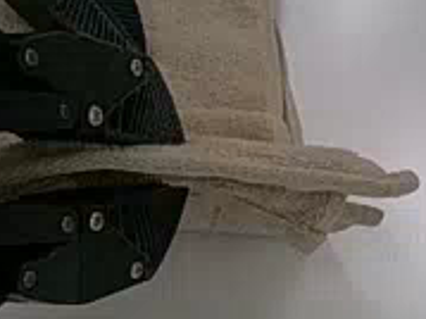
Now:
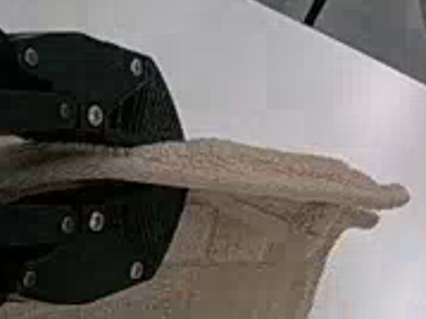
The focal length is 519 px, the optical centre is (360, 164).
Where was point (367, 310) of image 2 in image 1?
out of view
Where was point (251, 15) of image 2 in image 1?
out of view
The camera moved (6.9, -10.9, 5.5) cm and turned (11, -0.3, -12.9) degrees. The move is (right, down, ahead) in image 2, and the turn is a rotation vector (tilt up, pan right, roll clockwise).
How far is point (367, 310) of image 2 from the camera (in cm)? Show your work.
Match in image 1: out of view, so can't triangulate
Estimated depth ≈ 42.1 cm
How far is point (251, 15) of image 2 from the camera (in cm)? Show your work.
Match in image 1: out of view, so can't triangulate
Estimated depth ≈ 64.8 cm
